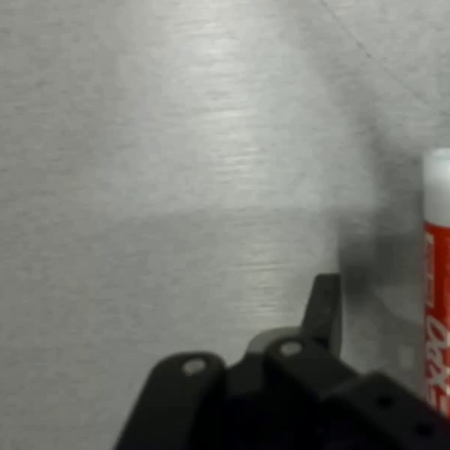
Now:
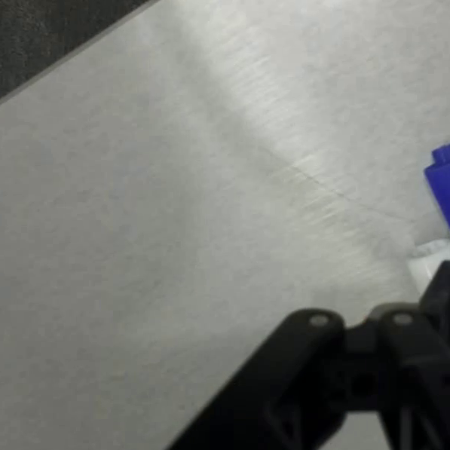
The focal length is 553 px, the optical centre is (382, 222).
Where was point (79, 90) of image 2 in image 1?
out of view
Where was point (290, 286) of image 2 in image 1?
[243, 150]
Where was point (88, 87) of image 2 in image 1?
out of view
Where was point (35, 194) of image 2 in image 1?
out of view
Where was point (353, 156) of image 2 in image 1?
out of view
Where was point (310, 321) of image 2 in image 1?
on the gripper
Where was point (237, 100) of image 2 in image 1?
out of view
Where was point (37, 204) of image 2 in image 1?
out of view
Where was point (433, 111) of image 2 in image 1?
out of view
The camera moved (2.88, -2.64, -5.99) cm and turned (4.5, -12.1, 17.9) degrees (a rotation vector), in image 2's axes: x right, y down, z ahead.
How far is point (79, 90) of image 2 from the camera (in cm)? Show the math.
Same point in image 1: out of view, so can't triangulate
Depth ≈ 22.4 cm
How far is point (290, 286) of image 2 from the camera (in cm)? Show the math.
Same point in image 1: (243, 150)
Lens distortion: small
Without the rotation = (243, 150) rotated by (-4.5, 12.1, -17.9) degrees = (353, 222)
Parallax in y = 222 - 286 = -64 px
Pixels from centre = 222 - 222 = 0 px
Depth = (focal length · move down - pixels from centre · move ahead) / parallax = (553 · (-2.64) - 0 · (-5.99)) / (-64) = (-1459.92 - 0) / (-64) = -1459.92 / (-64) = 22.8 cm
